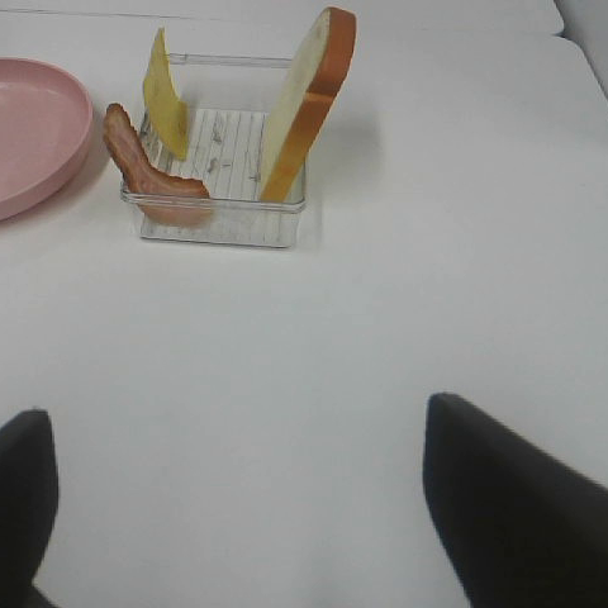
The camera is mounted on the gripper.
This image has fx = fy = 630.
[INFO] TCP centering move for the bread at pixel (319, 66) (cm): 6.6 right; 5.5 up
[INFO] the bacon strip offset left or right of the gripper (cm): 5.4 left
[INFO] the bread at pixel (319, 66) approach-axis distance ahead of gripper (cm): 33.7
